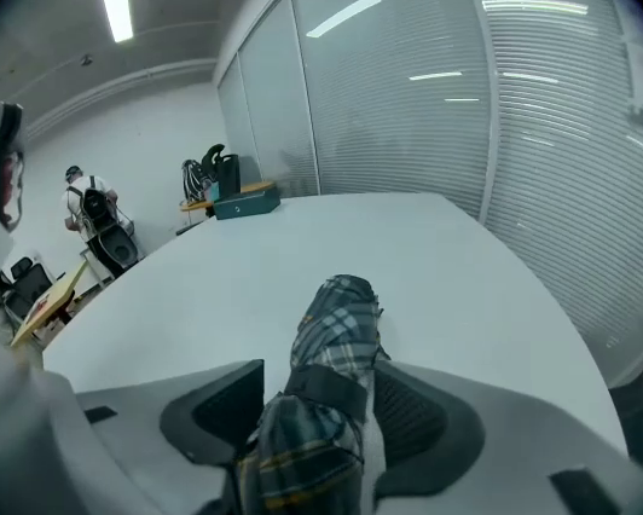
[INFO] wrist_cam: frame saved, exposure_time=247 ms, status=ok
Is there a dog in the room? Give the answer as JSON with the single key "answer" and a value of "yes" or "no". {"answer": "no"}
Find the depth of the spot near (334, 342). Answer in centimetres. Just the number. 10.7
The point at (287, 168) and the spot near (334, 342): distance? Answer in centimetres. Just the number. 169.5
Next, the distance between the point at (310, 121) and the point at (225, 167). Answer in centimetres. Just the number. 64.8
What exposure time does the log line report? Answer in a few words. 247 ms
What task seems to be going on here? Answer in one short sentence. The gripper seems to be handling a piece of plaid cloth at a white table.
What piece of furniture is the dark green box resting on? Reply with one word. Table
